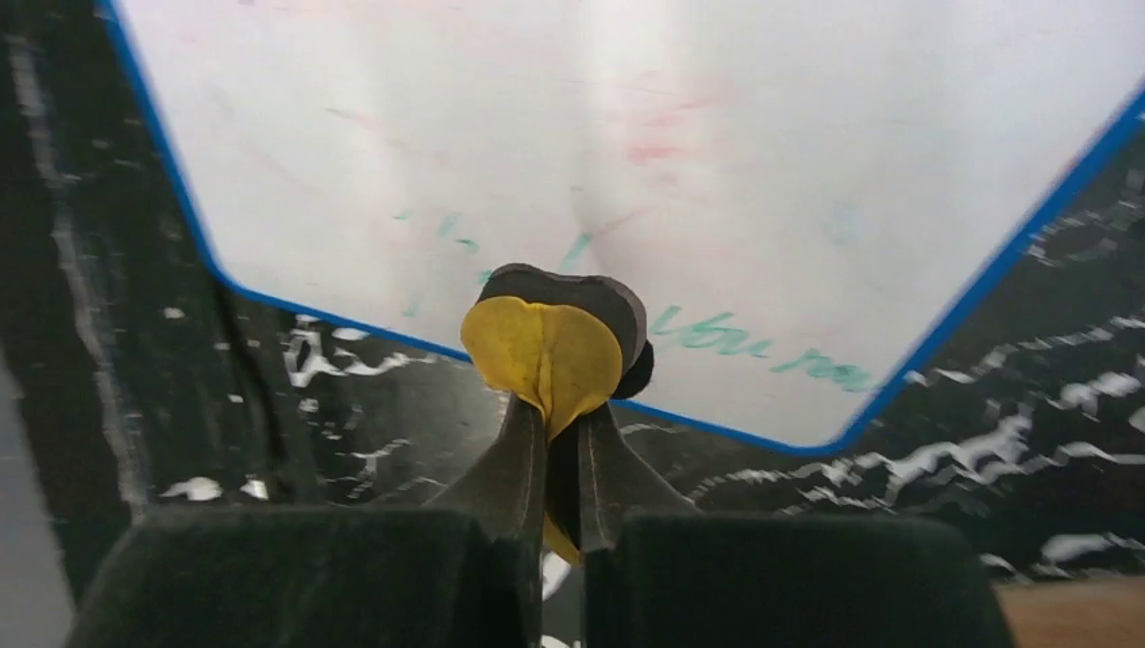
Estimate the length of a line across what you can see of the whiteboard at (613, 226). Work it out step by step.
Physical size: about 37.8 cm
Opposite edges: (193, 226), (1037, 226)
Size in pixels = 1037 - 193 = 844 px
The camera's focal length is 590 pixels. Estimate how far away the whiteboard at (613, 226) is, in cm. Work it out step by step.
Depth = focal length * physical size / size in pixels = 590 * 37.8 / 844 = 26.4 cm
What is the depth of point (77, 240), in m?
0.274
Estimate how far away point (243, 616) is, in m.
0.031
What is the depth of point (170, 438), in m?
0.285
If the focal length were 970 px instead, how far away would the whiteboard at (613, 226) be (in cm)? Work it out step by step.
Depth = focal length * physical size / size in pixels = 970 * 37.8 / 844 = 43.4 cm
